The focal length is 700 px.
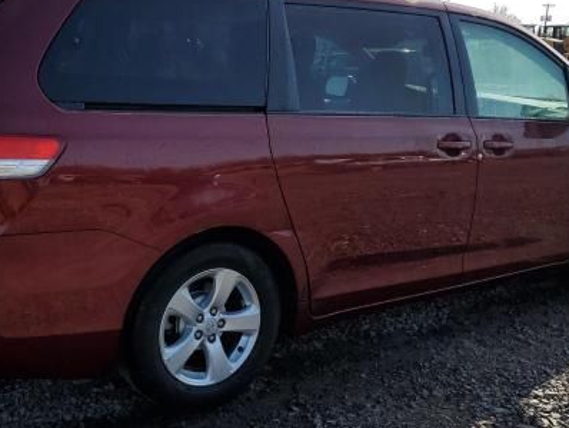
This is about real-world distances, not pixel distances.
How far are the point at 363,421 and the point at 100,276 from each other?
4.28 ft

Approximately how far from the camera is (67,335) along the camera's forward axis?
2.55 m

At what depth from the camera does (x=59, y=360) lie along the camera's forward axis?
2.59 metres

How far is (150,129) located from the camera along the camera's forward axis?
8.54 ft

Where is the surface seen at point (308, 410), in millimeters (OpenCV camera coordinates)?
(103, 862, 3091)

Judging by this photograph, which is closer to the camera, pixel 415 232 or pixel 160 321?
pixel 160 321

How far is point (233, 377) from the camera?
3006mm

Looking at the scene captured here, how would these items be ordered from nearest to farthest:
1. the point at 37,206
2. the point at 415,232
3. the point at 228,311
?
1. the point at 37,206
2. the point at 228,311
3. the point at 415,232

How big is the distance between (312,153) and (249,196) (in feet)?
1.26

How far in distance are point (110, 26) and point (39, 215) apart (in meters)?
0.78

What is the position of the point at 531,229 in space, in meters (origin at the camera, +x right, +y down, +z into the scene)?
(1.43, 0.09, 4.17)

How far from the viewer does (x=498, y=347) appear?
12.6 feet

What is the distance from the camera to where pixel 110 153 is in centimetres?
249

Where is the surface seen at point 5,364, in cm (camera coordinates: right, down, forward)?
(-102, 55, 251)

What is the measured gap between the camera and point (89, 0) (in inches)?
102

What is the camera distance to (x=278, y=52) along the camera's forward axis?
10.0ft

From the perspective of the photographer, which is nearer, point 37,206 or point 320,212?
point 37,206

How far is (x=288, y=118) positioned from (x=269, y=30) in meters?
0.39

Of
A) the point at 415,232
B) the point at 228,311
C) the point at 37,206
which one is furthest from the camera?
the point at 415,232

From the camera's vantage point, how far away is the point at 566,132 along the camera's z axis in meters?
4.31

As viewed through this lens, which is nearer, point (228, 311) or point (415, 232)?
point (228, 311)

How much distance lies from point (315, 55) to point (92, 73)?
3.60 ft

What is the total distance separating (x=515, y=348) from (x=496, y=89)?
1423 millimetres
